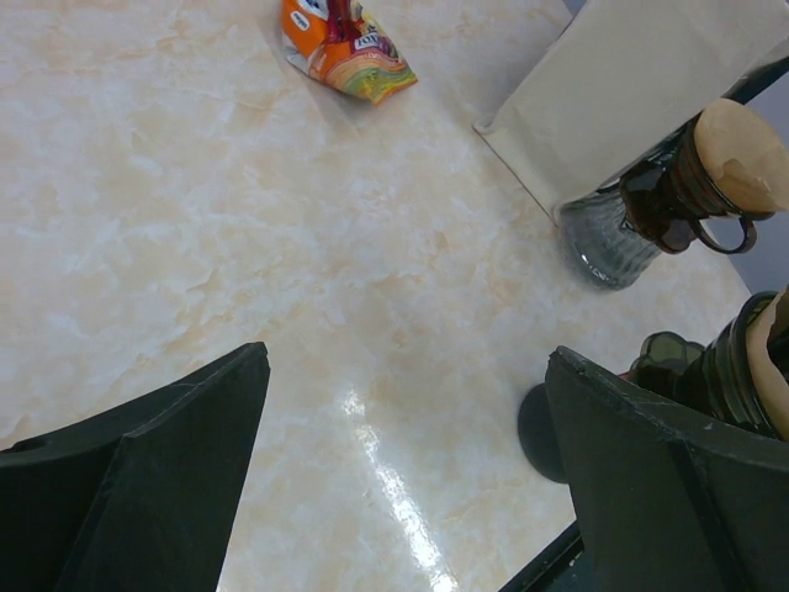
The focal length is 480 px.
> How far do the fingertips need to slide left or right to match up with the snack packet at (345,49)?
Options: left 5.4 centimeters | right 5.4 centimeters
left 5.4 centimeters
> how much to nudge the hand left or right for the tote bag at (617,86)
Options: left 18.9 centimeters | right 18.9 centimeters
right 18.9 centimeters
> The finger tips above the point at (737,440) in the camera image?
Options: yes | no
yes
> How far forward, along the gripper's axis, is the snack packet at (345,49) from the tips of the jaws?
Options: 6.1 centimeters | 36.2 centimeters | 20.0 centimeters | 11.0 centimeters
36.2 centimeters
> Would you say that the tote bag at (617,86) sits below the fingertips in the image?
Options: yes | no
no
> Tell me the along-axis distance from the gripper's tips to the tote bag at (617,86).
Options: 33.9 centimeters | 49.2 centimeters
33.9 centimeters
